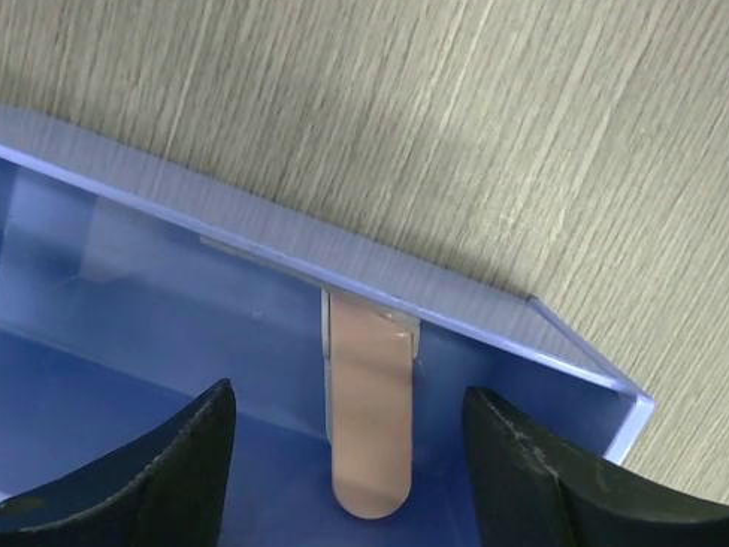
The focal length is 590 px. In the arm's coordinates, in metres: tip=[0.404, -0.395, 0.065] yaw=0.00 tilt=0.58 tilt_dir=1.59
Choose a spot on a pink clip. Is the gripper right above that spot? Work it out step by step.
Pink clip: at (371, 429)
Spot straight below the gripper: (356, 382)
Offset right in the image: about 0.004 m
Offset up in the image: about -0.013 m
Image right, in the arm's axes = (cos(yaw), sin(yaw)) = (cos(0.00), sin(0.00)) = (1.000, 0.000)
Image up, in the arm's axes = (-sin(yaw), cos(yaw)) = (0.000, 1.000)
Move = offset right * image right + offset up * image up = 0.004 * (1.000, 0.000) + (-0.013) * (0.000, 1.000) = (0.004, -0.013) m
Goal = tip + move = (0.404, -0.395) + (0.004, -0.013) = (0.408, -0.408) m
Distance to move = sqrt(0.004^2 + (-0.013)^2) = 0.014 m
Lined up (within 0.02 m)? 0.014 < 0.02, so yes
